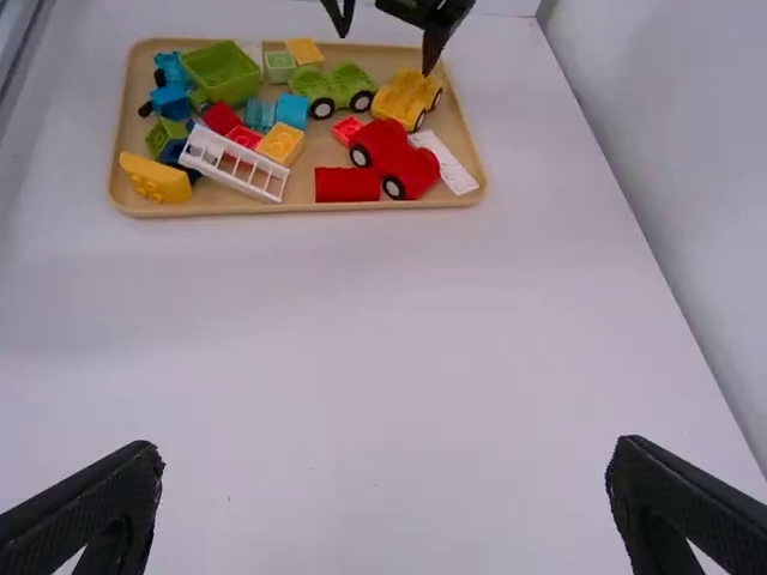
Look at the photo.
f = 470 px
[request] What is the depth gap between the gripper fingertips and the white rack at (233,163), along the approach direction only? No need to be exact. Tell me briefly.
[reply] Approximately 39 centimetres.
[request] Camera view: the red slab at (348,186) left or right of the gripper? Tell me briefly.
[reply] left
[request] Is the target, the orange block at (281,144), left or right of where the fingers are? Tell me briefly.
[reply] Left.
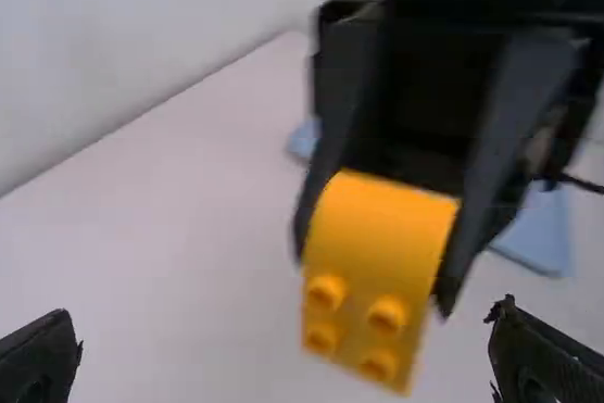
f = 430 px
[request] What is the depth gap between the gripper fingertips and the small yellow block at (373,243), along the approach direction only? No need to be exact. Tell me briefly.
[reply] Approximately 1 centimetre.
[request] Camera view: the small yellow block at (373,243) left or right of the gripper? Tell me briefly.
[reply] right
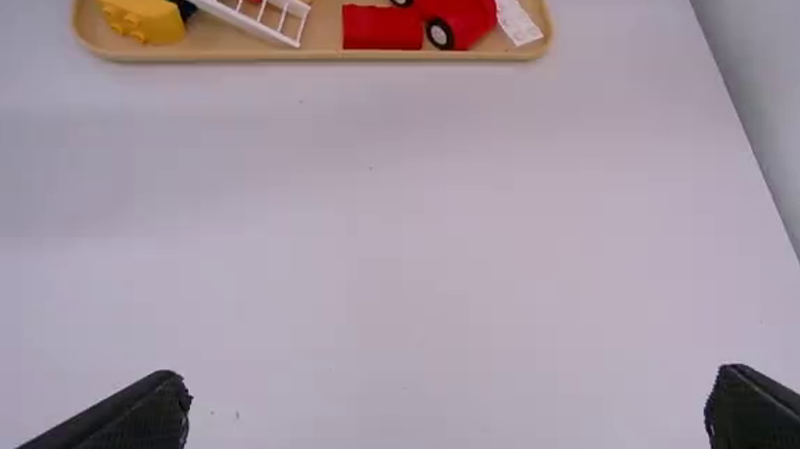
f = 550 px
[request] What is the depth gap between the gripper fingertips and the yellow curved plastic block at (136,13), along the approach direction only? No need to be exact. Tell me briefly.
[reply] Approximately 32 centimetres.
[request] Camera view: the tan wooden tray at (323,56) left or right of the gripper? Tell me briefly.
[reply] left
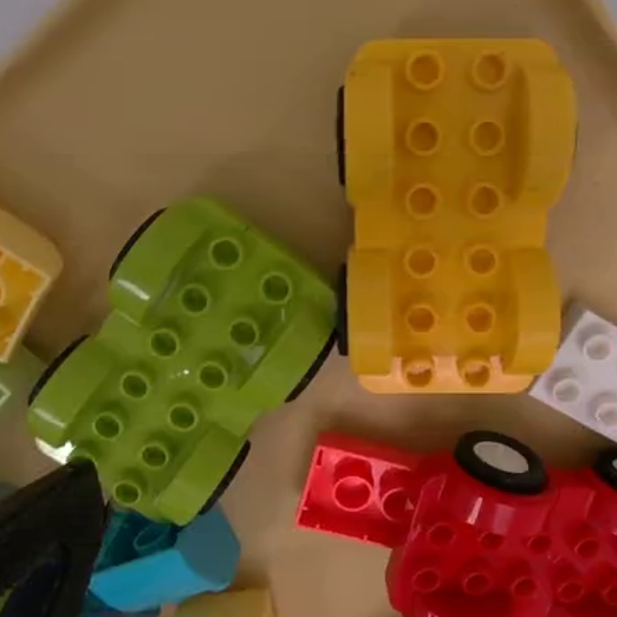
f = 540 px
[request] What is the depth gap between the gripper fingertips and the small red block at (357,491), along the approach direction only? No need to be exact. Tell me briefly.
[reply] Approximately 6 centimetres.
[request] Camera view: the yellow car at (455,215) left or right of the gripper? Tell me briefly.
[reply] right
